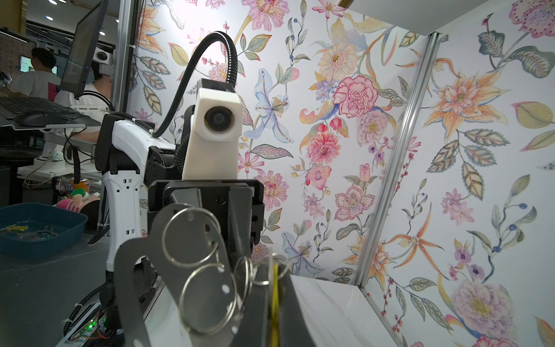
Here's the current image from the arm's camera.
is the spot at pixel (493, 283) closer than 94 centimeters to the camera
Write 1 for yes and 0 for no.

1

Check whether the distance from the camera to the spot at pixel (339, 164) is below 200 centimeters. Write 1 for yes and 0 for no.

1

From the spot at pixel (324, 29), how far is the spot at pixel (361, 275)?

Around 92.8 centimeters

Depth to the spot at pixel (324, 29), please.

Around 69.6 centimeters

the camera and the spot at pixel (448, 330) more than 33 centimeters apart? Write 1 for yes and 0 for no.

1

